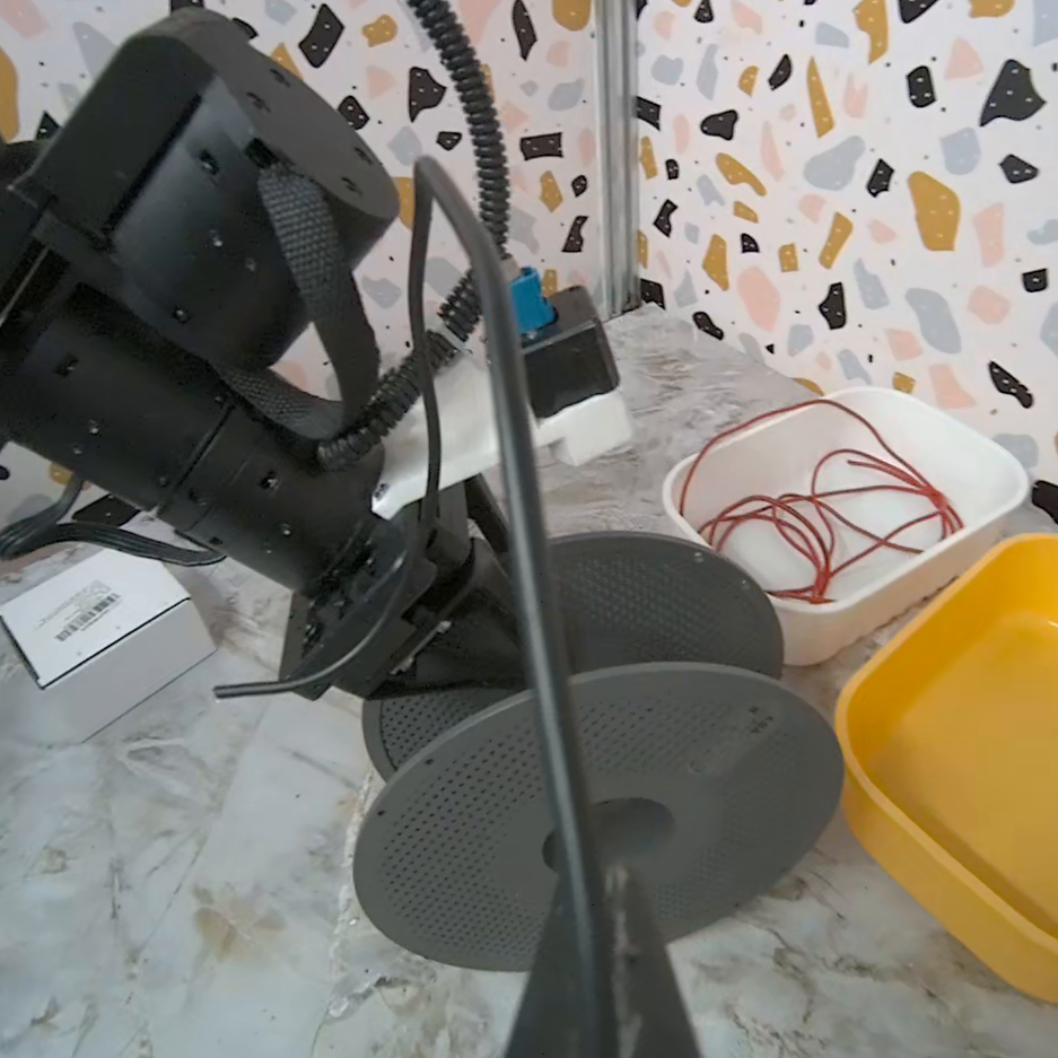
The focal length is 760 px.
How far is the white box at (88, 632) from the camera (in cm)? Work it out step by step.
True size ≈ 10.0 cm
Edges: (56, 576), (132, 709)
Size in the image = √((132 − 56)² + (709 − 576)²) = 153 px
Depth = focal length × true size ÷ size in the image = 760 × 10.0 ÷ 153 = 49.7 cm
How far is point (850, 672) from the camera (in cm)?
49.0
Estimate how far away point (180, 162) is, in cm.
17.5
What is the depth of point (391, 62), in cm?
67.9
